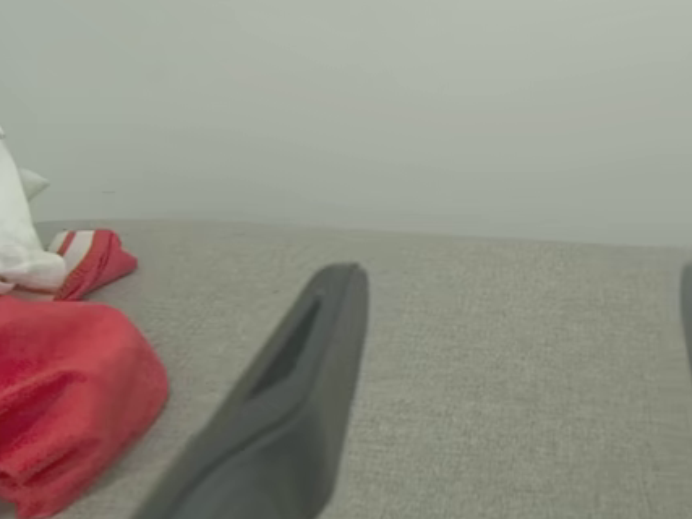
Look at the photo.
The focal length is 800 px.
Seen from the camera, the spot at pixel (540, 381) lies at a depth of 34.1 cm.
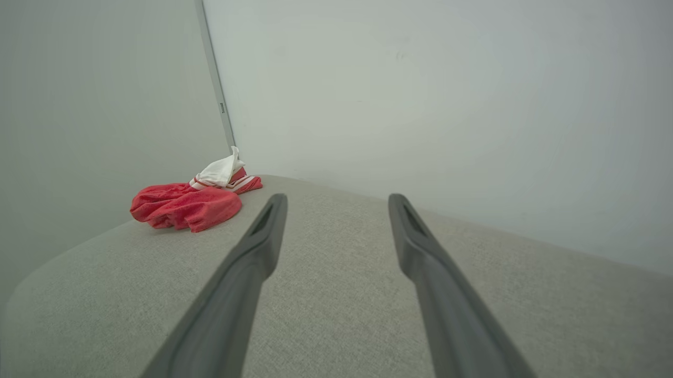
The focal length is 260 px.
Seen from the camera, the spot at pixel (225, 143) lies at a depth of 102.8 cm.
